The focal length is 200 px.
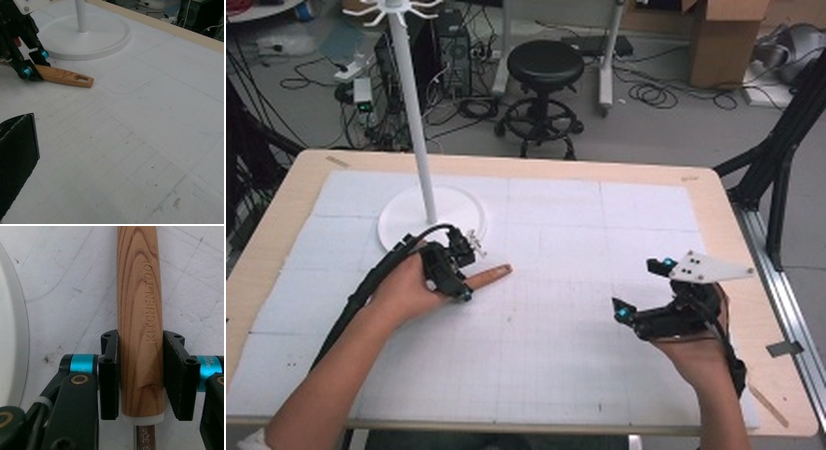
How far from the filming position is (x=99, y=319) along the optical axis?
11.3 centimetres

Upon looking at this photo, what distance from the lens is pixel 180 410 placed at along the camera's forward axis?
73mm

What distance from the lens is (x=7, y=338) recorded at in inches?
4.20

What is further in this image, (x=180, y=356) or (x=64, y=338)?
(x=64, y=338)

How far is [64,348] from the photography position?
11.4 centimetres

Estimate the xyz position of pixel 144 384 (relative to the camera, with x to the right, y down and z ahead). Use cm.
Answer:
(1.3, 1.8, 7.8)

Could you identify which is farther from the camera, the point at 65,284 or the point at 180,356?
the point at 65,284

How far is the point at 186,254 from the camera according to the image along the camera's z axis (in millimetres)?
109

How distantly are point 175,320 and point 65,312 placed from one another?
0.200 feet

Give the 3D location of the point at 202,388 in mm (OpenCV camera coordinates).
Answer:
(33, 18, 71)

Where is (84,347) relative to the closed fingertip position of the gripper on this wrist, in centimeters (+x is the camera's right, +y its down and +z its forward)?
(-3.0, -0.2, 0.0)

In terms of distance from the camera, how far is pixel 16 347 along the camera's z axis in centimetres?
10.7

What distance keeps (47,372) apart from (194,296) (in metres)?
0.092

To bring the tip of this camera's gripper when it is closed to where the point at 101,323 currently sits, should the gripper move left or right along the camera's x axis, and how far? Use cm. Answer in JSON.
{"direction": "left", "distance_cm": 2.1}

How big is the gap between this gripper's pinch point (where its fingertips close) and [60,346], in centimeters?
4.4

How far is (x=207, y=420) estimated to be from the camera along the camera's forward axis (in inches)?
2.60

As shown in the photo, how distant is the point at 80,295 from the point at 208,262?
0.073 m

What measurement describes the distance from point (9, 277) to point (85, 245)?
0.146 ft

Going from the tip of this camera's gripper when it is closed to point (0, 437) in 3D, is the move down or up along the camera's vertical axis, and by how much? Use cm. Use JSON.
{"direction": "down", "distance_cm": 1.6}

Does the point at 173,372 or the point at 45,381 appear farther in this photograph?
the point at 45,381

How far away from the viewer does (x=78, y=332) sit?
11.4 cm

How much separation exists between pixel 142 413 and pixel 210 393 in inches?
1.11

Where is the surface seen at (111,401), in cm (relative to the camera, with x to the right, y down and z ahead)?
(0.0, 2.4, 7.5)

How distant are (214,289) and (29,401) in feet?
0.394

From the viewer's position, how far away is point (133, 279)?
0.080m
